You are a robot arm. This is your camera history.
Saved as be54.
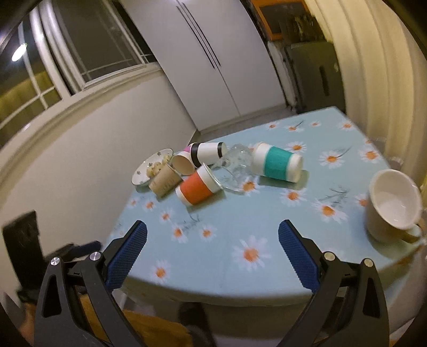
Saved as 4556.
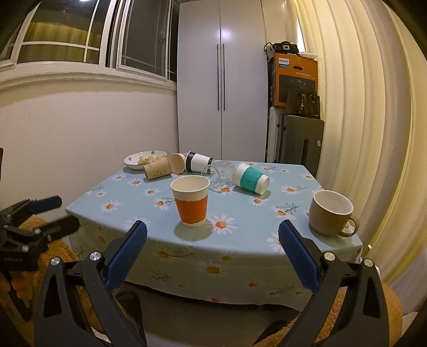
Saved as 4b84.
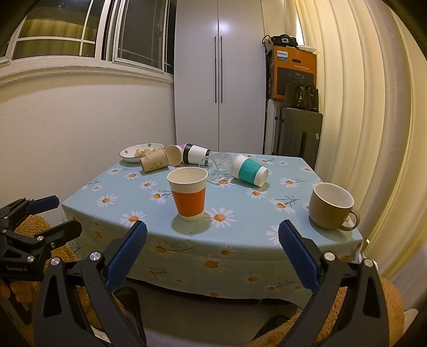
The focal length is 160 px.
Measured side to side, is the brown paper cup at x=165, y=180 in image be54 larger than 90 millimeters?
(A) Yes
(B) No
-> (B) No
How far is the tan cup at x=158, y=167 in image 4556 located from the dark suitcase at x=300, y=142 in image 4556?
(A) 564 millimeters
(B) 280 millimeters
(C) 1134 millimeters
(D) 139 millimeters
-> (C) 1134 millimeters
